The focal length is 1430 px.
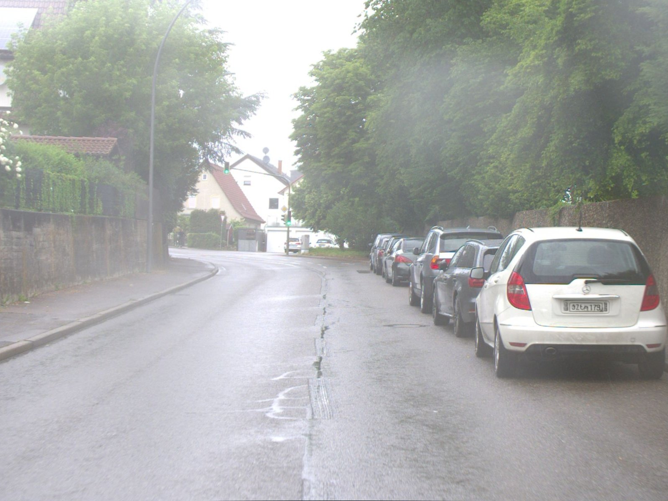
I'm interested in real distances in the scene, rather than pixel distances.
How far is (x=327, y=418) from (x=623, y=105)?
15.4 metres

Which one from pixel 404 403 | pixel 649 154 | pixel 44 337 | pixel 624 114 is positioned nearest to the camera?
pixel 404 403

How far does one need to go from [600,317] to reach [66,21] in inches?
1610

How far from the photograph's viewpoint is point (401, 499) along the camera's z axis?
827cm

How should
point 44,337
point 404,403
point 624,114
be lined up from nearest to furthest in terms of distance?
point 404,403 < point 44,337 < point 624,114

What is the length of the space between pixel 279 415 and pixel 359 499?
3753mm

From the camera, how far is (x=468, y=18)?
54.3 meters

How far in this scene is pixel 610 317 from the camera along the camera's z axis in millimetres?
14548

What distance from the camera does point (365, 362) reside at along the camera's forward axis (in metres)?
16.4

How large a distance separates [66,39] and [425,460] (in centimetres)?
4296

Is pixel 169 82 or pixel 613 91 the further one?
pixel 169 82

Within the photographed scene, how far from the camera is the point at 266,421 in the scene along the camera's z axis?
1145 cm

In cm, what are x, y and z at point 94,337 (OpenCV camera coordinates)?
(-337, 121, 2015)

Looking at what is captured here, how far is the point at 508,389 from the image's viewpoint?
47.4 feet

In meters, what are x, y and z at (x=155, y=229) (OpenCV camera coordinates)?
(-5.98, -0.69, 47.74)

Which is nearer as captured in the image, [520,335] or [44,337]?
[520,335]

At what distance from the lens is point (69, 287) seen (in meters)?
31.6

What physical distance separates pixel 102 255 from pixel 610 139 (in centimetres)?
1449

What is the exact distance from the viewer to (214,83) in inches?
2026

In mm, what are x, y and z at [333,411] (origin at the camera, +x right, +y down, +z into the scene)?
(-7, 1368, 12251)

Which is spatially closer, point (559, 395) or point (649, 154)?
point (559, 395)

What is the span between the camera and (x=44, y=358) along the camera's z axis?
17.1 m

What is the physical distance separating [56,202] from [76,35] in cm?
2074
